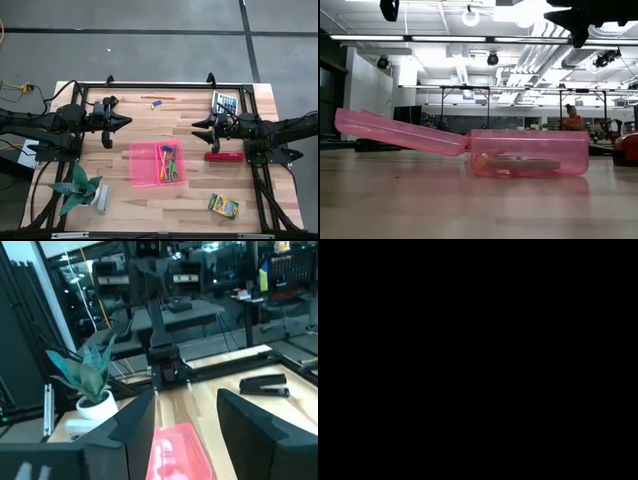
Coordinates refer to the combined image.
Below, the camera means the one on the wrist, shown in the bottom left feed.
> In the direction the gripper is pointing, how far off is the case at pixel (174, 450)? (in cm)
25.5
